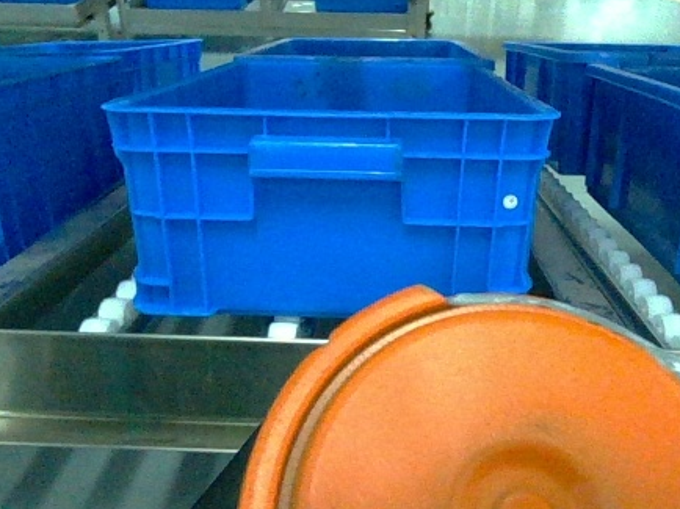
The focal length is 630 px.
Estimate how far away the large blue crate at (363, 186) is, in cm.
45.4
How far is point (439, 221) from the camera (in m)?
0.453
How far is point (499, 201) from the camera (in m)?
0.450
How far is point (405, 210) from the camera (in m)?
0.450
